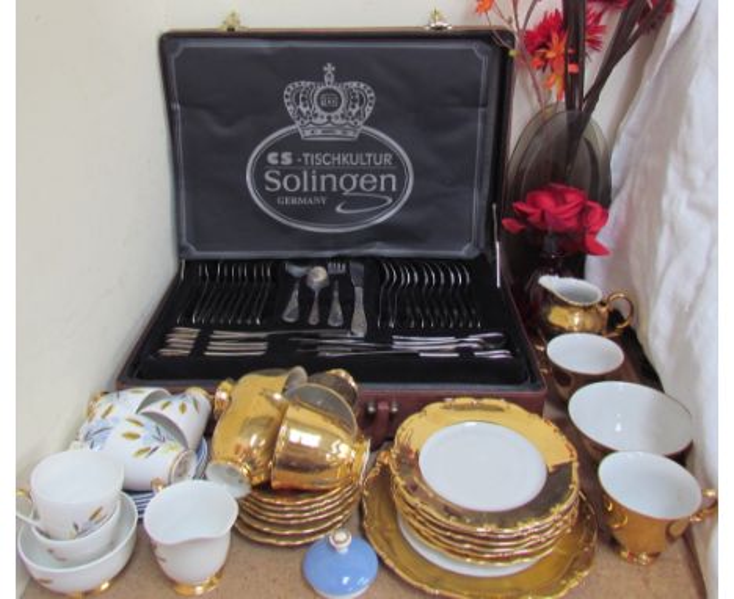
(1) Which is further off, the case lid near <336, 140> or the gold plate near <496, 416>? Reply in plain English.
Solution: The case lid is the more distant one.
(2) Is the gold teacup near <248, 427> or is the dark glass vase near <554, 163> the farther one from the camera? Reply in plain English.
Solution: It would be the dark glass vase.
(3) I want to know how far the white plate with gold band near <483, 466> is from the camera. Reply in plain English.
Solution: Close to 1044 millimetres.
